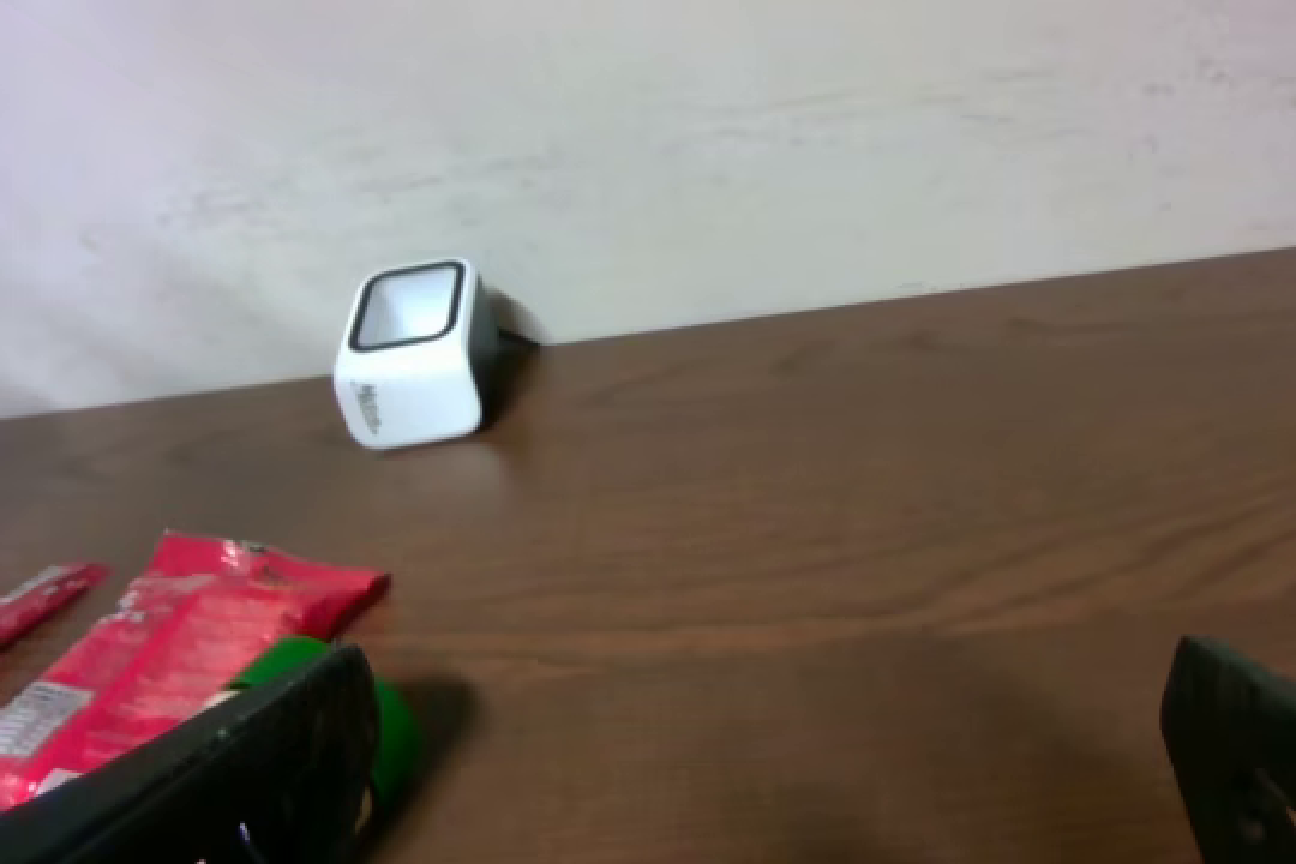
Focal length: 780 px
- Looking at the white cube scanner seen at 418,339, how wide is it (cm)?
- Around 10.0cm.
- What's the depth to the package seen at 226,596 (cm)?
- Around 34.1cm.
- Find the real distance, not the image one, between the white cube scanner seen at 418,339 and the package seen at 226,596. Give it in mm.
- Around 202mm.
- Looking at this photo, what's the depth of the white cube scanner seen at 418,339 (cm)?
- Around 49.3cm.
